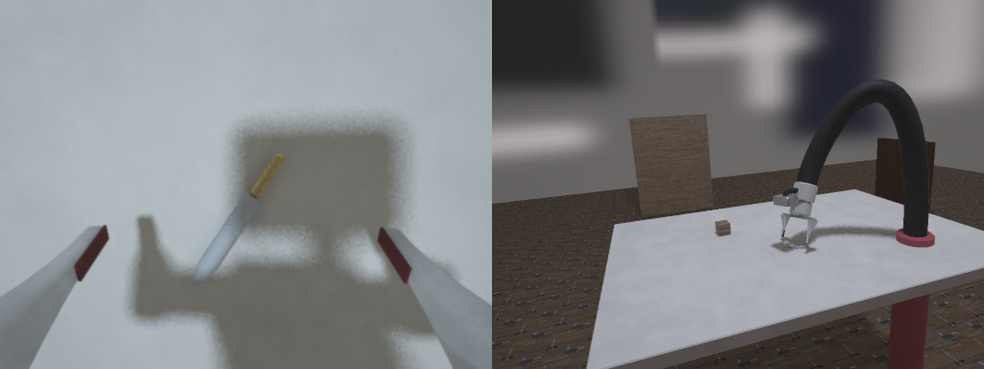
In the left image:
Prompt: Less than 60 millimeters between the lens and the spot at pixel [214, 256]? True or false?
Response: false

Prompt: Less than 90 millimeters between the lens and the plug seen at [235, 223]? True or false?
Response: false

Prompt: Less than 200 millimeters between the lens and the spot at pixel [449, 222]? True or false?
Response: true

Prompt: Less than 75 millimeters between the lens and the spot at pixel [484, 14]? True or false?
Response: false

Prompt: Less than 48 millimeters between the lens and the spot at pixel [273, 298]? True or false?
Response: false

